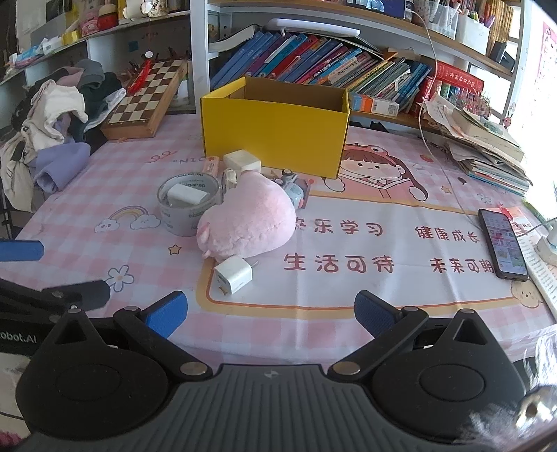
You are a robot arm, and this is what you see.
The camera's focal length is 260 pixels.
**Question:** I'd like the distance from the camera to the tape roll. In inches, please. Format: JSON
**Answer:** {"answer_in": 11.8}

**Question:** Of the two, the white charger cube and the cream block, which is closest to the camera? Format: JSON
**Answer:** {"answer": "white charger cube"}

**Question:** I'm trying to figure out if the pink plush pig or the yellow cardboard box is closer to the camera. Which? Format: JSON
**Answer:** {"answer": "pink plush pig"}

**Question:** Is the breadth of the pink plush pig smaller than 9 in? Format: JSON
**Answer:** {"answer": true}

